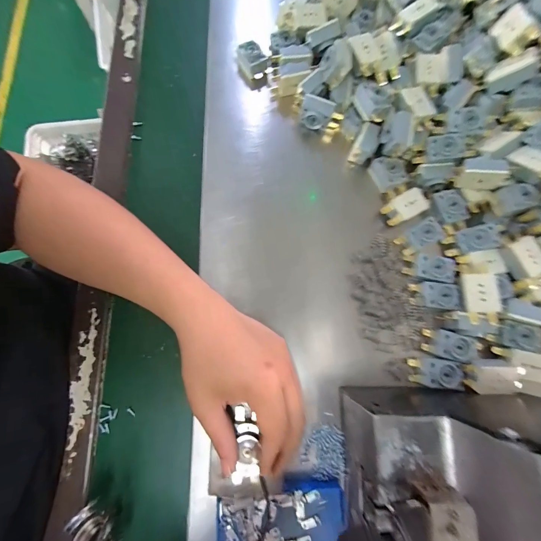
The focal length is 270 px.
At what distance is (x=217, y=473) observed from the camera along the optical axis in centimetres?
22.6

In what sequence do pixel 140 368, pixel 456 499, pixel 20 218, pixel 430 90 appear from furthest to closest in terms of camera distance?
1. pixel 430 90
2. pixel 140 368
3. pixel 20 218
4. pixel 456 499

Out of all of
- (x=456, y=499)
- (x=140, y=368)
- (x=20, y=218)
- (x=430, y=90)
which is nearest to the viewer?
(x=456, y=499)

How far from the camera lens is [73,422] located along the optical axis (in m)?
0.27

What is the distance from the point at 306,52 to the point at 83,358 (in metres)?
0.44

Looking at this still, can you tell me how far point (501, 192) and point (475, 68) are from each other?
142mm

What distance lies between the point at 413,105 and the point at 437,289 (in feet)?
0.66

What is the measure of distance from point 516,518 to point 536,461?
0.143 ft

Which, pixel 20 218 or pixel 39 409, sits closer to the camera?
pixel 20 218

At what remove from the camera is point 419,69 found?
0.32 metres

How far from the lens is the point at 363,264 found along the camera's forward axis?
0.30 metres

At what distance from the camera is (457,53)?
0.30 m

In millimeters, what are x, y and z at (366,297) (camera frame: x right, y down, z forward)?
(100, 29, 286)

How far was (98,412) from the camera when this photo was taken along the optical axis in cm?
27.3

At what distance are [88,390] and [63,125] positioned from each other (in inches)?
39.33

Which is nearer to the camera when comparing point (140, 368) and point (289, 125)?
point (140, 368)

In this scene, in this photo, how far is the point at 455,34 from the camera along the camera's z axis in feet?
1.09

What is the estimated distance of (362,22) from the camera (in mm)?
362

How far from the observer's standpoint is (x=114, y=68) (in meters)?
0.35

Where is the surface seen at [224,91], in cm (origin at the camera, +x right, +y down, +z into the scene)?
(-6.0, -23.3, 34.7)

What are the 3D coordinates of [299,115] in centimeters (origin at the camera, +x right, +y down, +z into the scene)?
(3.5, -18.6, 32.4)

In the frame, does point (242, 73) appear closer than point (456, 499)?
No
